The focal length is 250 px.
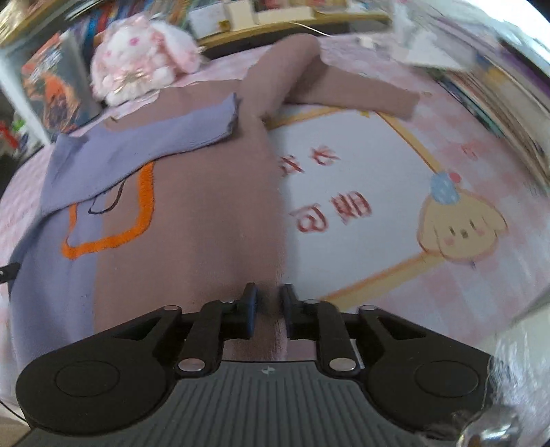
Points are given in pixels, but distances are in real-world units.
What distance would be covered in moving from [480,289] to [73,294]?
0.31 metres

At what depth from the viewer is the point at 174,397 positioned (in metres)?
0.04

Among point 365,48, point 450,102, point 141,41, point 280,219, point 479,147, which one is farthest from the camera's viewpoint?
point 365,48

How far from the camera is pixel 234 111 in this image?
263 millimetres

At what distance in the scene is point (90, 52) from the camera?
15.22 inches

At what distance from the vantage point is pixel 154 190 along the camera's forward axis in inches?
8.11

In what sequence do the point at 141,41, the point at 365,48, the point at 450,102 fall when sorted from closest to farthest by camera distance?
the point at 450,102
the point at 141,41
the point at 365,48

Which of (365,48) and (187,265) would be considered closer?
(187,265)

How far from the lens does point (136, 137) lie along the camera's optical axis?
26.6cm

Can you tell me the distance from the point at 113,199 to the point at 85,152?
149mm

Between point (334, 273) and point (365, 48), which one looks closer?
point (334, 273)

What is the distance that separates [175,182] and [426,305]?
21.7 centimetres

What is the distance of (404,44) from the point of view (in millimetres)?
304

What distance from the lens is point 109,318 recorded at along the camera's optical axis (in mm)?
146

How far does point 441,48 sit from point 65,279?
52.5 cm

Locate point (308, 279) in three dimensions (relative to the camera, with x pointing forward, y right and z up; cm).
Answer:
(17.2, 2.9, -3.4)

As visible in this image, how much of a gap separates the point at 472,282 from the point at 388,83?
280mm

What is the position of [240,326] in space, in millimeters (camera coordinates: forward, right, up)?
(84, -9, -34)

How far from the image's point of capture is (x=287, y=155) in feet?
0.79

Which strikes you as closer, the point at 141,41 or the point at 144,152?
the point at 144,152

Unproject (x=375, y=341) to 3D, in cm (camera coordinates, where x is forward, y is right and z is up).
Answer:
(6.5, 3.2, -3.3)

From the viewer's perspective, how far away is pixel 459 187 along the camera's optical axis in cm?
18.6
